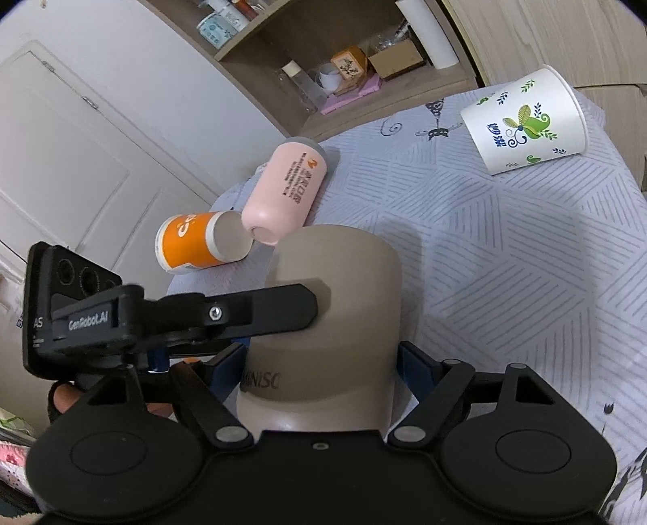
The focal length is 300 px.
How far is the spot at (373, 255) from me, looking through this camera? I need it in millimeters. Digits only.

123

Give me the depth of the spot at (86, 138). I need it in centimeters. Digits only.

92.6

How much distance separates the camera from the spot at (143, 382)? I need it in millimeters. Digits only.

77

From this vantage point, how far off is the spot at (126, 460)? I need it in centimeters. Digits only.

4.1

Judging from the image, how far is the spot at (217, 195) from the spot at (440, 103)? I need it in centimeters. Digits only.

143.8

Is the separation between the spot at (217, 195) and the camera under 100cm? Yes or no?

No

